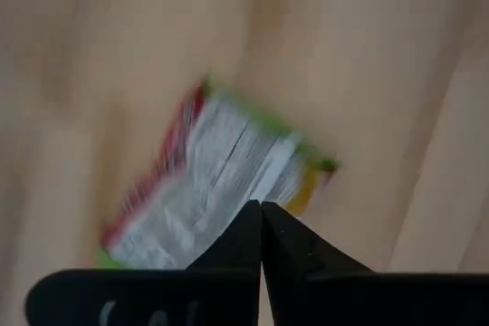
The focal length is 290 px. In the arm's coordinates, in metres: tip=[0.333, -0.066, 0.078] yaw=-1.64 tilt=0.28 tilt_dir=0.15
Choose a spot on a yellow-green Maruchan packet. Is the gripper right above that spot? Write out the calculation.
Yellow-green Maruchan packet: pixel (236, 158)
Where the gripper would land: (261, 183)
Error right in the image ≈ -0.016 m
Error up in the image ≈ 0.016 m
Image right, in the arm's axes = (cos(yaw), sin(yaw)) = (cos(-1.64), sin(-1.64)) = (-0.069, -0.998)
Image up, in the arm's axes = (-sin(yaw), cos(yaw)) = (0.998, -0.069)
Move = error right × image right + error up × image up = -0.016 × (-0.069, -0.998) + 0.016 × (0.998, -0.069) = (0.017, 0.015) m
New position = tip + move = (0.333, -0.066) + (0.017, 0.015) = (0.350, -0.051) m
Length of the move = √(0.017² + 0.015²) = 0.023 m
Lined up (within 0.02 m)? 0.023 ≥ 0.02, so no
